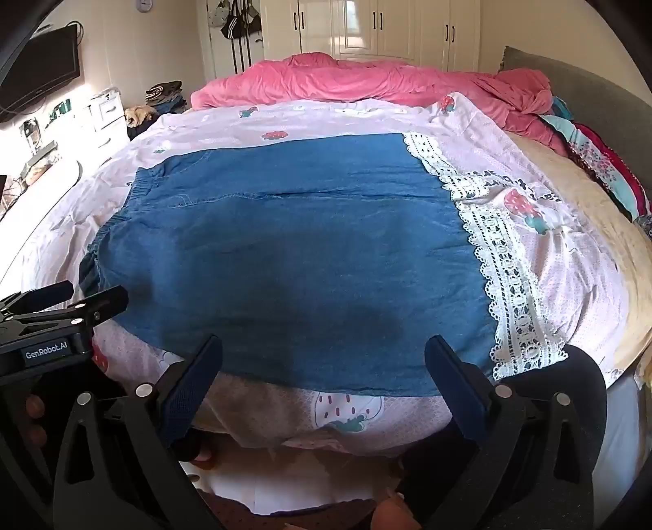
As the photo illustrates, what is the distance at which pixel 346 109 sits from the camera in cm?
61.4

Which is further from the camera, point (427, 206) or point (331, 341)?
point (427, 206)

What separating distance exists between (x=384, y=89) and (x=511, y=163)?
55.6cm

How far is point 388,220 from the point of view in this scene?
0.770 feet

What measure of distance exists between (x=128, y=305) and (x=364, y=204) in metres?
0.26

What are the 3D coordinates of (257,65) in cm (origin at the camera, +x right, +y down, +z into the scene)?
(-24.4, -74.3, 66.7)

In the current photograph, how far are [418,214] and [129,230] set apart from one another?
0.33 m

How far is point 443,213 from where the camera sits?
0.814 ft

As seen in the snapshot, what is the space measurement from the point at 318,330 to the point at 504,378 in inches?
5.83

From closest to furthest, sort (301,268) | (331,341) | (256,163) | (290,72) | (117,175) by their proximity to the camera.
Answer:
(331,341), (301,268), (256,163), (117,175), (290,72)

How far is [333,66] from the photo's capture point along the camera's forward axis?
2.492ft

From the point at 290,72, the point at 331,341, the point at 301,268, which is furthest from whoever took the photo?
the point at 290,72

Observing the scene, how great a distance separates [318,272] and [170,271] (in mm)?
140

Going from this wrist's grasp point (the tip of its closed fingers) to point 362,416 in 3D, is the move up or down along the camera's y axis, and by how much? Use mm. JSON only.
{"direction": "down", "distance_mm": 73}

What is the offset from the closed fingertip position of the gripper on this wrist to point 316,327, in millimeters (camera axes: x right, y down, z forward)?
(-7, 5, 44)

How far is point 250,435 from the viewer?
175 mm

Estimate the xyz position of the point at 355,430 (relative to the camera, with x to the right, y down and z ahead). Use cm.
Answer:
(2.6, 13.1, 17.0)

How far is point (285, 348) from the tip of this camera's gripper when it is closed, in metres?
0.05

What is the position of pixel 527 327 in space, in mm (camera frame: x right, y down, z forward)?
(171, 49, 154)

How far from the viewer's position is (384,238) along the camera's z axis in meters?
0.22

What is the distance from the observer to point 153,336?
173 millimetres

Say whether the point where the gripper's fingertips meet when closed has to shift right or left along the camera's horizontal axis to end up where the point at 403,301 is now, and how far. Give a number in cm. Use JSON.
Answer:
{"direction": "right", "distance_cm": 5.9}

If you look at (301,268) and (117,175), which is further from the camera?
(117,175)

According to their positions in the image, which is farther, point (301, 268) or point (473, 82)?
point (473, 82)

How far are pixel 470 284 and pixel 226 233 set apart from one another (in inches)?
9.08

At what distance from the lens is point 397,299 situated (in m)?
0.18

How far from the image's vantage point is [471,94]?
0.70 metres
